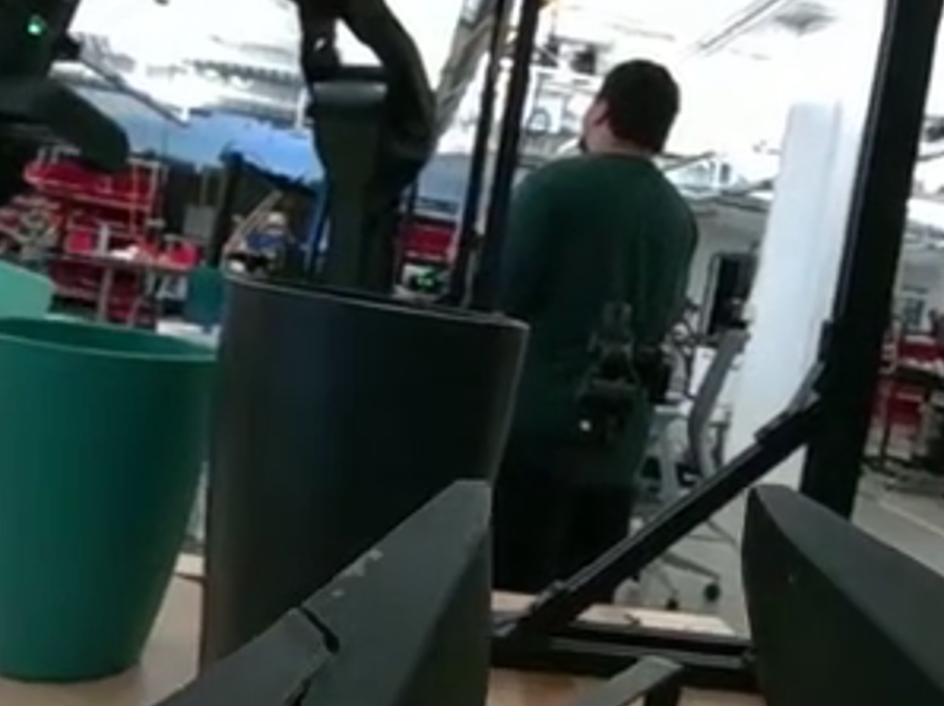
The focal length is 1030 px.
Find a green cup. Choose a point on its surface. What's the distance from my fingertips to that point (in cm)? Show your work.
Where the fingertips would meet: at (637, 536), depth ≈ 11.0 cm
Green cup: at (80, 394), depth ≈ 29.1 cm
Ahead = object depth − fingertip depth = 29.1 − 11.0 = 18.1 cm
Right of the fingertips ≈ -14.2 cm
Down from the fingertips ≈ -0.9 cm
Total distance = √(ahead² + right² + down²) = √(18.1² + (-14.2)² + (-0.9)²) = 23.0 cm
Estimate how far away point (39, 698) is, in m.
0.293
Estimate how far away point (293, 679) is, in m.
0.064
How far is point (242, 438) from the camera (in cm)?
23.4
